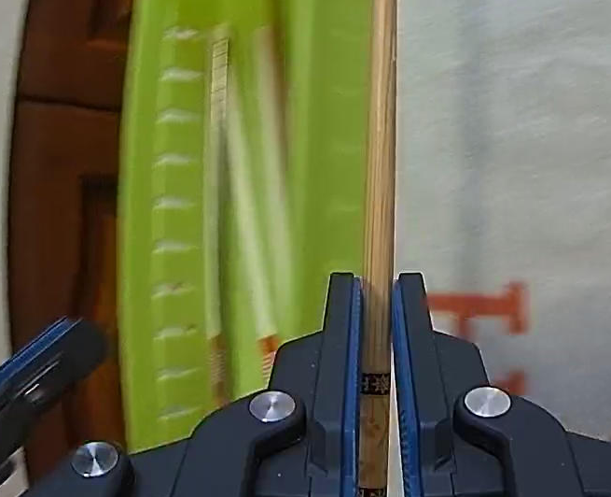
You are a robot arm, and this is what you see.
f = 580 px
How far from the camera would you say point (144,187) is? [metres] Around 0.261 m.
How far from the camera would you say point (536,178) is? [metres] Around 0.166 m.
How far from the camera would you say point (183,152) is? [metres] Around 0.271 m.
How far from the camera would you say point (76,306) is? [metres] Around 0.444 m.
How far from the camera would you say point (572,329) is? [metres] Around 0.160 m.
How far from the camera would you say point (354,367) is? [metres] Around 0.094 m.
